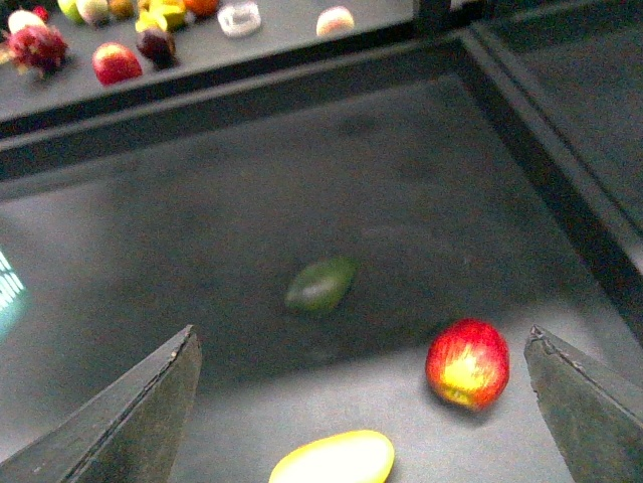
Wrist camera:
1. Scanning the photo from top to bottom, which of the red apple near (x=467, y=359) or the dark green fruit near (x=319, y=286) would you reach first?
The dark green fruit
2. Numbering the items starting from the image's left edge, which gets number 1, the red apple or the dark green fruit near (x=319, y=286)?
The dark green fruit
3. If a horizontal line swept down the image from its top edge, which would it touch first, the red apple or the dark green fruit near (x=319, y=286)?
The dark green fruit
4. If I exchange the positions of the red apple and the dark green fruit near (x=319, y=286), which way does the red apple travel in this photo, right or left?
Left
